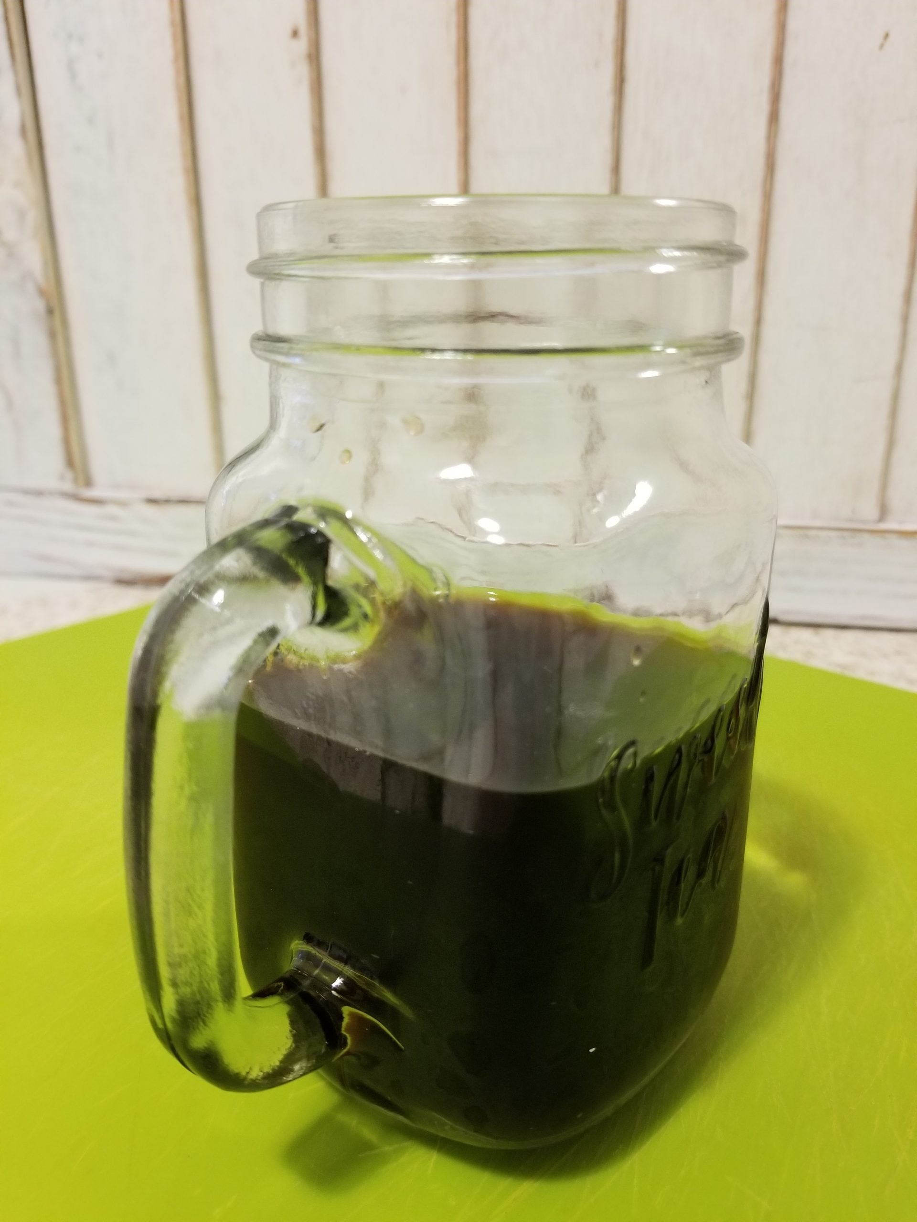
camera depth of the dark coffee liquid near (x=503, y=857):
0.22m
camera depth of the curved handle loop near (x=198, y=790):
0.21m
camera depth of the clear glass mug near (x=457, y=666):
0.22m
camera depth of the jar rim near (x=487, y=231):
0.23m
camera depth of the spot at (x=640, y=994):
0.24m
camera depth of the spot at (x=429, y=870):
0.22m
